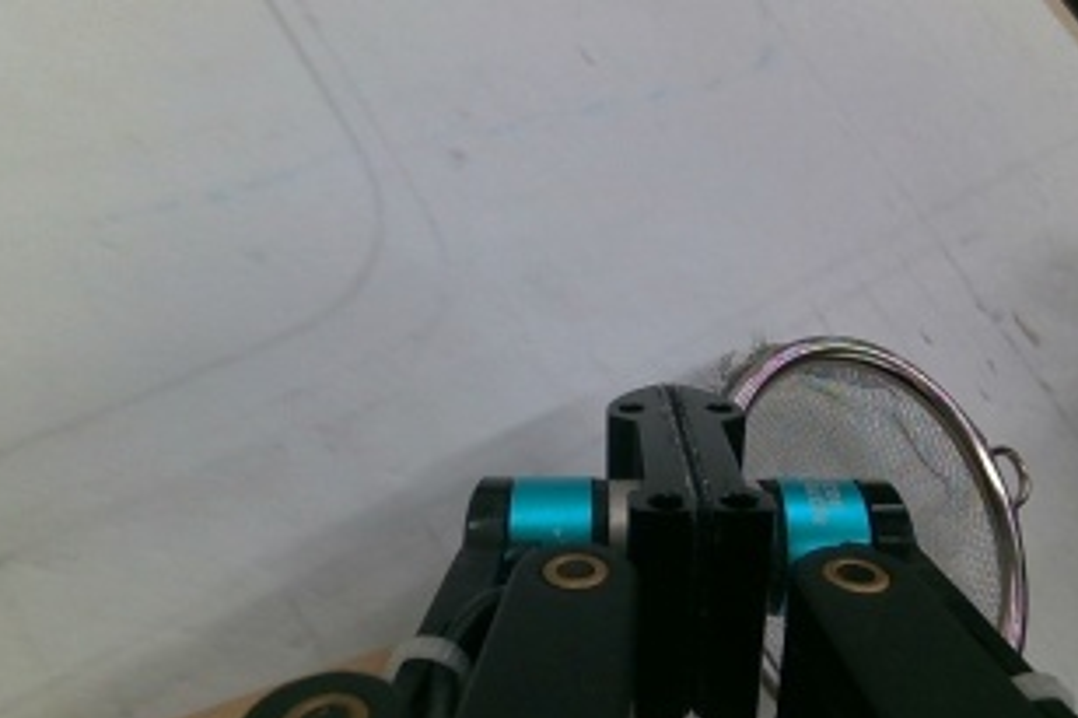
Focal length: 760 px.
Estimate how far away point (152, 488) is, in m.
0.090
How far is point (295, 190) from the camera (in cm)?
11.5
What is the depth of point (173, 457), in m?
0.092
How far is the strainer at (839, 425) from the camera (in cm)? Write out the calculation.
Real size ≈ 6.2 cm
Opposite edges: (740, 362), (1020, 542)
Apparent size = √((1020 − 740)² + (542 − 362)²) = 333 px
Distance from the camera = focal length × real size ÷ apparent size = 760 × 6.2 ÷ 333 = 14.2 cm
